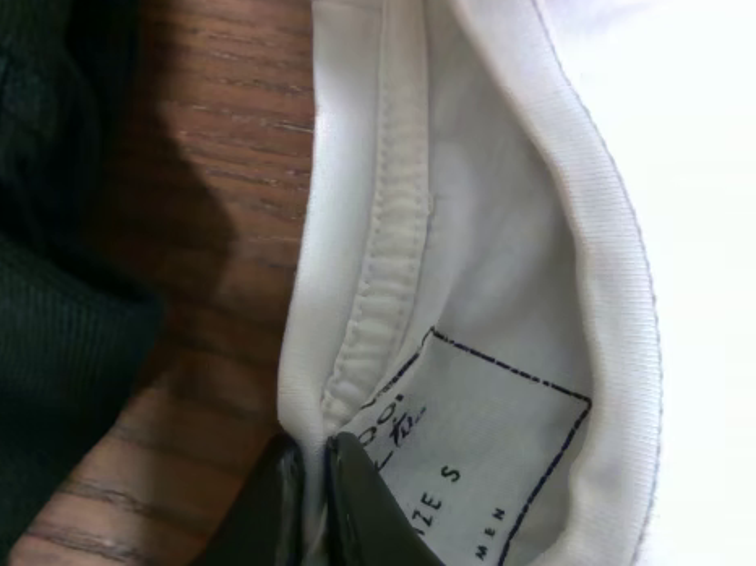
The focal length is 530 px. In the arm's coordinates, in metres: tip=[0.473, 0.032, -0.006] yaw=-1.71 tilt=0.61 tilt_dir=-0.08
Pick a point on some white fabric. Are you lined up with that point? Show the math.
White fabric: at (625, 125)
Spot straight below the gripper: (309, 461)
Offset right in the image ≈ 0.060 m
Offset up in the image ≈ 0.063 m
Image right, in the arm's axes = (cos(yaw), sin(yaw)) = (cos(-1.71), sin(-1.71)) = (-0.139, -0.990)
Image up, in the arm's axes = (-sin(yaw), cos(yaw)) = (0.990, -0.139)
Move = offset right · image right + offset up · image up = 0.060 · (-0.139, -0.990) + 0.063 · (0.990, -0.139) = (0.054, -0.068) m
Goal = tip + move = (0.473, 0.032) + (0.054, -0.068) = (0.527, -0.036) m
Distance to move = √(0.054² + (-0.068)²) = 0.087 m
Lined up (within 0.02 m)? 0.087 ≥ 0.02, so no
